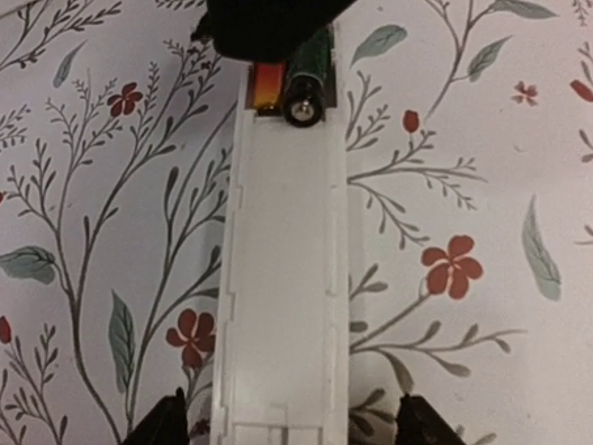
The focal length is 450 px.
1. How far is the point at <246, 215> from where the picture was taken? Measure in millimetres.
104 millimeters
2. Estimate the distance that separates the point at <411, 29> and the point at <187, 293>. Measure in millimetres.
120 millimeters
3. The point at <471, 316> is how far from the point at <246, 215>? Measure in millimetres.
66 millimeters
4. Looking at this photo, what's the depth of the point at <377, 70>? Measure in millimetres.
144 millimeters
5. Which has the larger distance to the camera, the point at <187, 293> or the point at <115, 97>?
The point at <115, 97>
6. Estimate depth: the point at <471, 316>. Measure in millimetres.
113 millimeters
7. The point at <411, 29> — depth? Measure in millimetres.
150 millimeters
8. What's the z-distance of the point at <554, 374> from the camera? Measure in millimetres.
105 millimeters
